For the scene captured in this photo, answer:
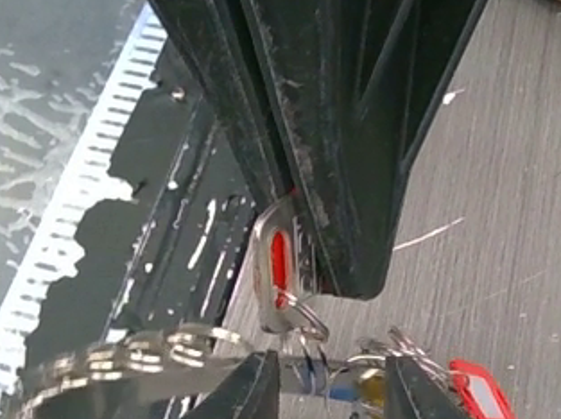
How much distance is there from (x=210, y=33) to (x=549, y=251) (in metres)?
0.367

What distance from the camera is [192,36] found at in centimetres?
12.2

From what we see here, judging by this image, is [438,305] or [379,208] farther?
[438,305]

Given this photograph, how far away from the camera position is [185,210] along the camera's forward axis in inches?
18.04

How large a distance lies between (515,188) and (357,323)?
142mm

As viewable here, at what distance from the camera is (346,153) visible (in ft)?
0.403

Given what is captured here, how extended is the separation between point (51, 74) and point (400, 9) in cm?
43.3

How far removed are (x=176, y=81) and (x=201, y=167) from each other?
7.1cm

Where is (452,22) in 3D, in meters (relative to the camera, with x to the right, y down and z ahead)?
(0.035, -0.038, 0.146)

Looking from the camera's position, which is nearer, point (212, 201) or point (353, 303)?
point (353, 303)

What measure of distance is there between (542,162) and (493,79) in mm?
74

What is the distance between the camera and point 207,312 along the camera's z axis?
0.424 metres

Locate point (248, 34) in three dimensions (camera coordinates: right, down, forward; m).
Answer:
(-0.005, -0.028, 0.119)

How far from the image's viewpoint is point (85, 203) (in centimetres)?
46.3

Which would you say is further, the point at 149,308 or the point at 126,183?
the point at 126,183

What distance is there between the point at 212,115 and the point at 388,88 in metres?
0.367

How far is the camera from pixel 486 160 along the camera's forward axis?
18.47 inches

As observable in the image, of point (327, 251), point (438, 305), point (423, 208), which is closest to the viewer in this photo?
point (327, 251)

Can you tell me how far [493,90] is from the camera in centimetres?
49.8

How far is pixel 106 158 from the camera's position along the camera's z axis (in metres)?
0.479

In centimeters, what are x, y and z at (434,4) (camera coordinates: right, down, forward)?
(3.2, -4.2, 14.6)

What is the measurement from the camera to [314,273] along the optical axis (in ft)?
0.443

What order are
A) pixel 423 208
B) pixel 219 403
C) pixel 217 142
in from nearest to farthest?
1. pixel 219 403
2. pixel 423 208
3. pixel 217 142
